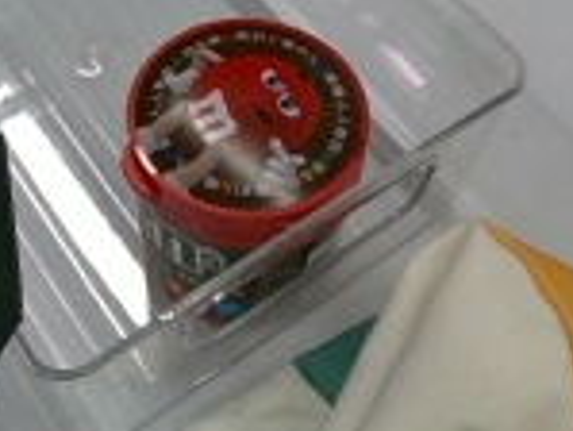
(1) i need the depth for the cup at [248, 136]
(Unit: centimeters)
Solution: 21.1 centimeters.
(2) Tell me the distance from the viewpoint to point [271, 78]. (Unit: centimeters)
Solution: It's roughly 22.0 centimeters from the lens.
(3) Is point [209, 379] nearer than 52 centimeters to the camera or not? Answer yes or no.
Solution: Yes.
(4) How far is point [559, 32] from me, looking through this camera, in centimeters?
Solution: The depth is 34.6 centimeters.
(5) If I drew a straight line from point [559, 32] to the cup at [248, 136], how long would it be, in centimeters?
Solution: Roughly 19.3 centimeters in a straight line.
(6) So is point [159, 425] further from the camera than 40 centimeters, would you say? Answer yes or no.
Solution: No.
